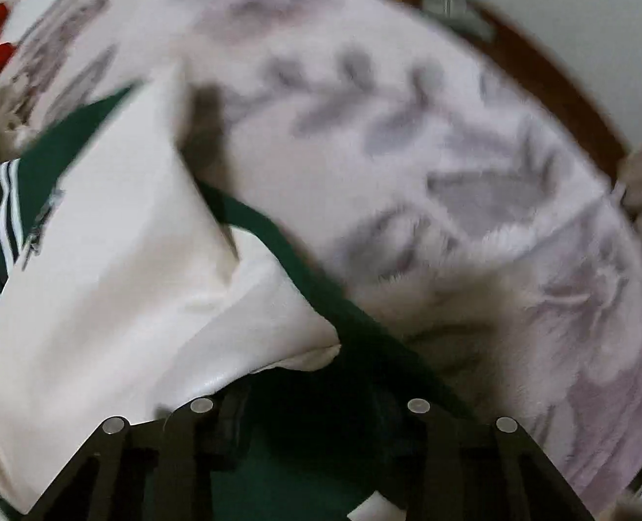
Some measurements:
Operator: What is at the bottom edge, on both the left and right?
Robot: Black gripper fingers
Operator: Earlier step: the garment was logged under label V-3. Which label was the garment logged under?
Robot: The garment was logged under label V-3.
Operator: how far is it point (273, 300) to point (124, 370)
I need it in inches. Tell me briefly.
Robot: approx 3.2 inches
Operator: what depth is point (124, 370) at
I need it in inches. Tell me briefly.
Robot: Roughly 4.3 inches from the viewpoint.
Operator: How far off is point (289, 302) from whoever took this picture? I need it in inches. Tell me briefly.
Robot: Depth: 3.9 inches.
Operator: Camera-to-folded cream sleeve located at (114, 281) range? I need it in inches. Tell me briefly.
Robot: Somewhere near 4.4 inches.
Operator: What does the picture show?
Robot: A black gripper is over a cream and dark green garment lying on a fluffy, leaf-patterned cover.
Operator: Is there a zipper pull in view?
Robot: Yes, there is.
